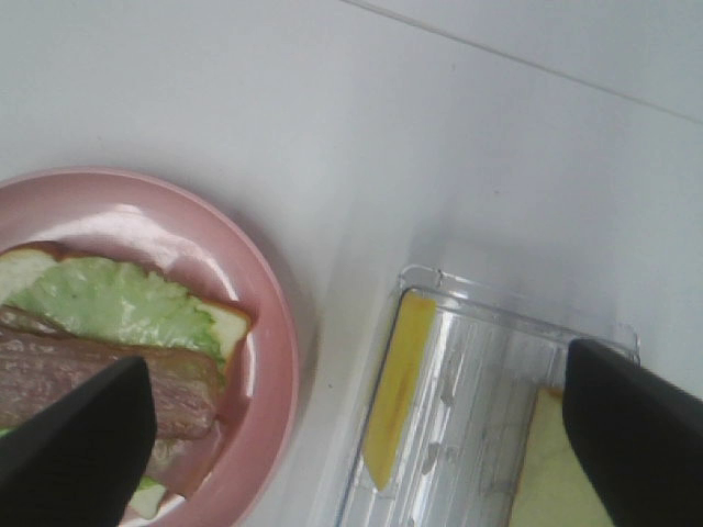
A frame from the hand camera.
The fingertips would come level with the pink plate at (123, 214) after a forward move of 18.0 centimeters.
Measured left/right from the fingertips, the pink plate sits 11.7 centimeters left.
